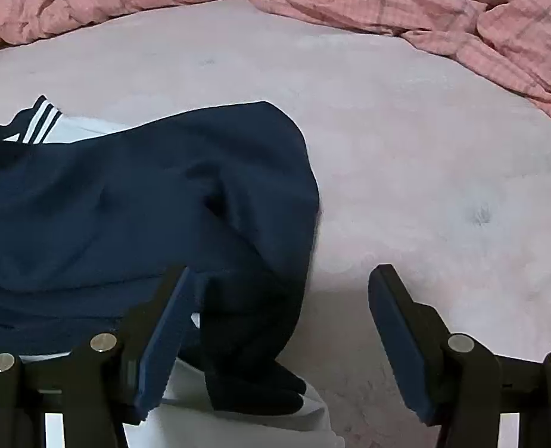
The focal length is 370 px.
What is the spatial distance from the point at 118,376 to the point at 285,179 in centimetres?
19.1

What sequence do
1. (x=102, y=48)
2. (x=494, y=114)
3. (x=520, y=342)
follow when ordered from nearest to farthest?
(x=520, y=342), (x=494, y=114), (x=102, y=48)

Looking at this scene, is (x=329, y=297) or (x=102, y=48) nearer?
(x=329, y=297)

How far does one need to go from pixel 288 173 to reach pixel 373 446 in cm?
18.1

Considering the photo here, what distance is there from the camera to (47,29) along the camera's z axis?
2.000 feet

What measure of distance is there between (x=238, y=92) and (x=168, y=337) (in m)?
0.327

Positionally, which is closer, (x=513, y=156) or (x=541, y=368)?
(x=541, y=368)

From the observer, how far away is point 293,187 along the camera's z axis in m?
0.244

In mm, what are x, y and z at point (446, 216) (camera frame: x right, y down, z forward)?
(119, -3, 236)

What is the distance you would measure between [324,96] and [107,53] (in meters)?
0.379

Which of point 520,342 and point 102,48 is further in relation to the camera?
point 102,48

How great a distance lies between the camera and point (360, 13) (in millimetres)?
469

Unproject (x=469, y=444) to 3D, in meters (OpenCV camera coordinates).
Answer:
(0.033, 0.040, 0.049)

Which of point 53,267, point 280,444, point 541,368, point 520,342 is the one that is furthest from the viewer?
point 53,267

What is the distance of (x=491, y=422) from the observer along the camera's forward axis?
0.173ft

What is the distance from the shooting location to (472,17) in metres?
0.407

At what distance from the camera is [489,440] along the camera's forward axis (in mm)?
49

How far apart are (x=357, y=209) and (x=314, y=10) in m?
0.430

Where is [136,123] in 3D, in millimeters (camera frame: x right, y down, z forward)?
(-140, -98, 339)

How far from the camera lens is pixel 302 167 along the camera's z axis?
260mm

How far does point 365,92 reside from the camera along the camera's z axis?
35.9 centimetres

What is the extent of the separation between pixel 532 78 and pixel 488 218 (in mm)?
262

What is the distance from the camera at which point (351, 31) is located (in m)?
0.489
